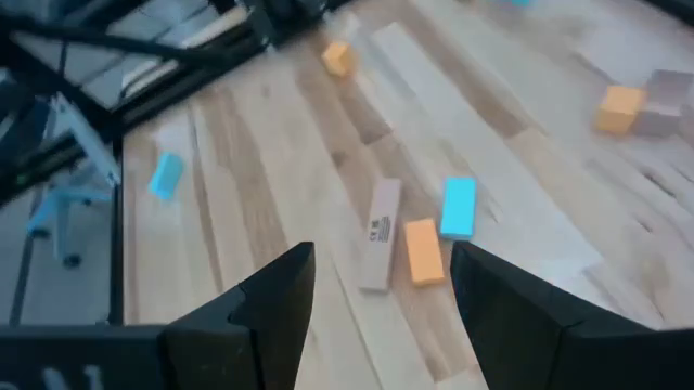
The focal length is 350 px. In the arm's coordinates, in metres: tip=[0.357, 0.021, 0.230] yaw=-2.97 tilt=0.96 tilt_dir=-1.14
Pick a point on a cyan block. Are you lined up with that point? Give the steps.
Cyan block: at (461, 187)
Spot straight below the gripper: (462, 357)
Offset right in the image ≈ 0.026 m
Offset up in the image ≈ 0.154 m
Image right, in the arm's axes = (cos(yaw), sin(yaw)) = (cos(-2.97), sin(-2.97)) = (-0.985, -0.171)
Image up, in the arm's axes = (-sin(yaw), cos(yaw)) = (0.171, -0.985)
Move = offset right × image right + offset up × image up = 0.026 × (-0.985, -0.171) + 0.154 × (0.171, -0.985) = (0.001, -0.156) m
Target = tip + move = (0.357, 0.021) + (0.001, -0.156) = (0.358, -0.135) m
Length of the move = √(0.001² + (-0.156)²) = 0.156 m
Lined up (within 0.02 m)? 0.156 ≥ 0.02, so no
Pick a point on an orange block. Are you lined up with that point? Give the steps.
Orange block: at (625, 99)
Spot straight below the gripper: (462, 357)
Offset right in the image ≈ 0.186 m
Offset up in the image ≈ 0.209 m
Image right, in the arm's axes = (cos(yaw), sin(yaw)) = (cos(-2.97), sin(-2.97)) = (-0.985, -0.171)
Image up, in the arm's axes = (-sin(yaw), cos(yaw)) = (0.171, -0.985)
Move = offset right × image right + offset up × image up = 0.186 × (-0.985, -0.171) + 0.209 × (0.171, -0.985) = (-0.147, -0.238) m
Target = tip + move = (0.357, 0.021) + (-0.147, -0.238) = (0.210, -0.217) m
Length of the move = √((-0.147)² + (-0.238)²) = 0.280 m
Lined up (within 0.02 m)? 0.280 ≥ 0.02, so no
